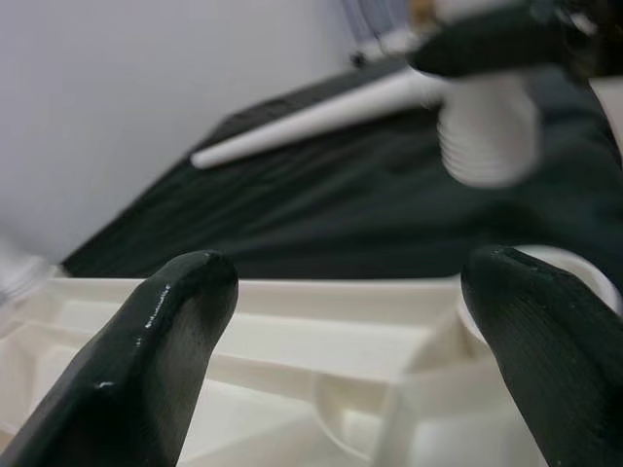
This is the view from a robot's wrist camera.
Q: What's the spatial distance between the spot at pixel 545,401 and the spot at pixel 394,395?
(A) 8 centimetres
(B) 3 centimetres
(C) 5 centimetres
A: A
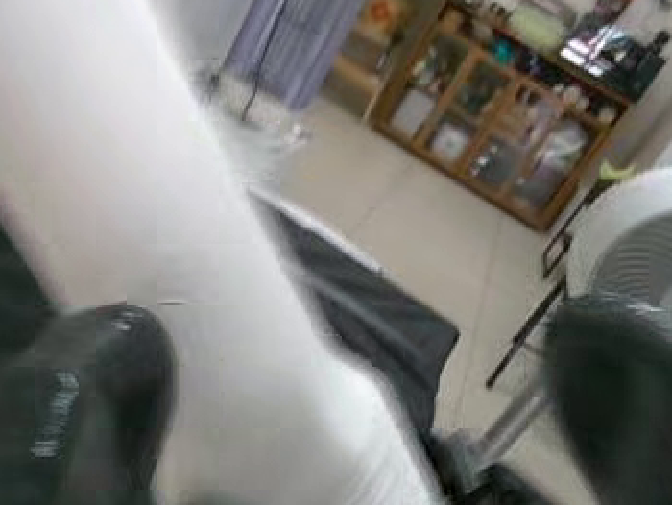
Q: What's the spatial distance between the spot at pixel 54,342 and the spot at pixel 360,377?
(A) 4 centimetres
(B) 8 centimetres
A: B
